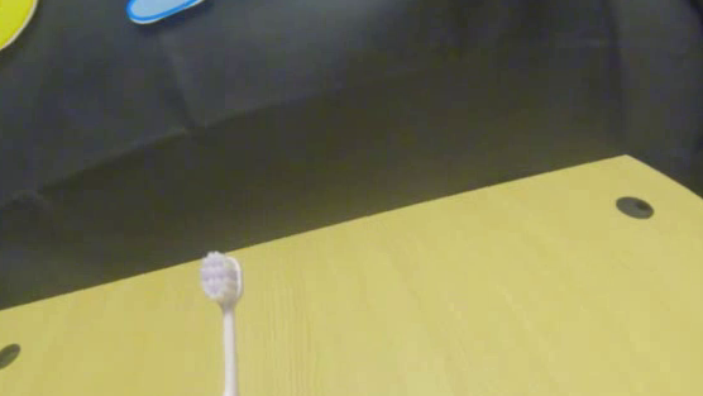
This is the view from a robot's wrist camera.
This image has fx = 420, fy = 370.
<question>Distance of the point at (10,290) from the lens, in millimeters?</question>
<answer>around 549 millimeters</answer>
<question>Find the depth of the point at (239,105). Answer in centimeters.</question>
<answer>around 47.6 centimeters</answer>
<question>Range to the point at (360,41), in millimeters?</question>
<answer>around 457 millimeters</answer>
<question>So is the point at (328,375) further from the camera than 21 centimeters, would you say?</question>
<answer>yes</answer>
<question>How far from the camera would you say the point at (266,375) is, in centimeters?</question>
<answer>around 29.2 centimeters</answer>
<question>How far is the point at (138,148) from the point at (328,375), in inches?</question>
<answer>around 15.4 inches</answer>
